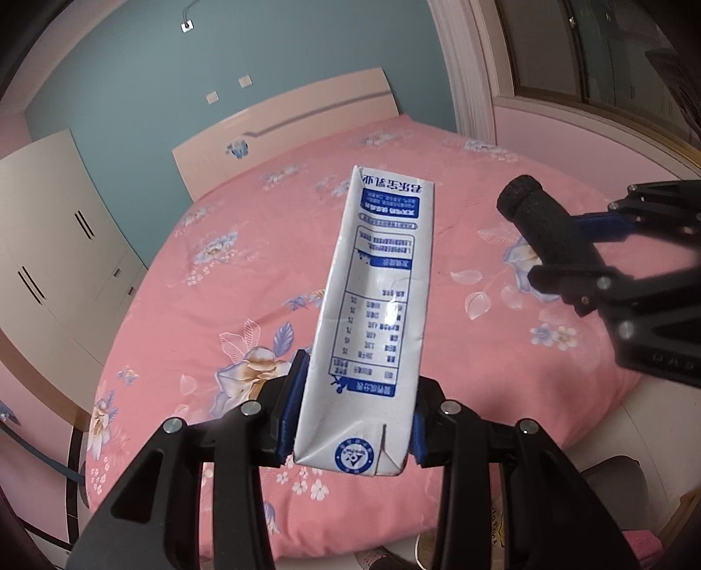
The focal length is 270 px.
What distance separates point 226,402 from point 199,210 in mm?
1540

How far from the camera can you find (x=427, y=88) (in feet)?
5.572

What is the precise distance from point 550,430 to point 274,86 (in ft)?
7.519

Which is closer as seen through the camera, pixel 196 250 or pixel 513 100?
pixel 196 250

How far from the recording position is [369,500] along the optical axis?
0.249 m

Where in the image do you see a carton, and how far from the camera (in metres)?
[377,307], 0.090 metres

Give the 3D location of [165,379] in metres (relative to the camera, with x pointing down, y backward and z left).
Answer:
(0.209, -0.498, 0.446)

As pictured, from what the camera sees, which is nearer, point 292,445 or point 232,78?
point 292,445

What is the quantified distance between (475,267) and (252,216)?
0.918m

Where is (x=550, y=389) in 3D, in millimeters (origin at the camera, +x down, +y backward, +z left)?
(129, -267, -260)

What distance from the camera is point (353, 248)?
0.095 m

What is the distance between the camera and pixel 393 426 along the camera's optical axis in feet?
0.249

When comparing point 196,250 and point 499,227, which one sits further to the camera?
point 196,250

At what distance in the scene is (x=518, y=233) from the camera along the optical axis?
1.674 feet

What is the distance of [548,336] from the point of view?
321mm

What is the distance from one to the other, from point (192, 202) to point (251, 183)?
817mm

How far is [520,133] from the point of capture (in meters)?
1.366

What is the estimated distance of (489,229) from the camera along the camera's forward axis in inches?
21.64
